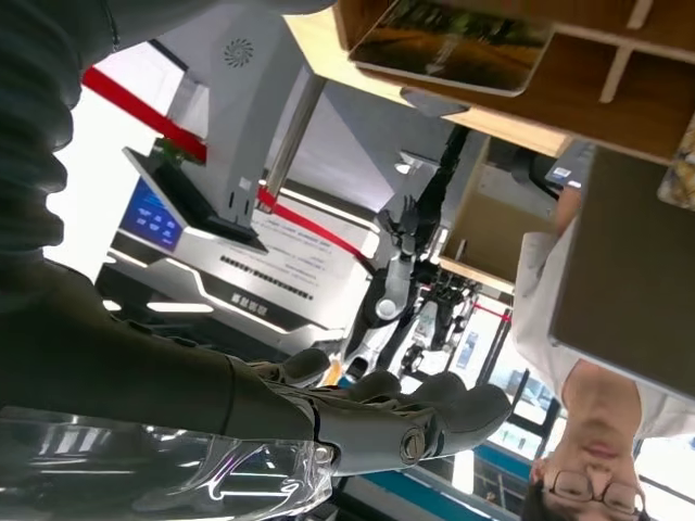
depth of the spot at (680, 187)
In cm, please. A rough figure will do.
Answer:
15cm
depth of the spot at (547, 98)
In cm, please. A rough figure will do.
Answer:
17cm
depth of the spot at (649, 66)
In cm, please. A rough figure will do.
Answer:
17cm
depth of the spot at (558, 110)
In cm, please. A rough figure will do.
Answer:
17cm
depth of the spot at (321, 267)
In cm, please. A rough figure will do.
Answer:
768cm
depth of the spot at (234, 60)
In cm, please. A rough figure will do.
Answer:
143cm
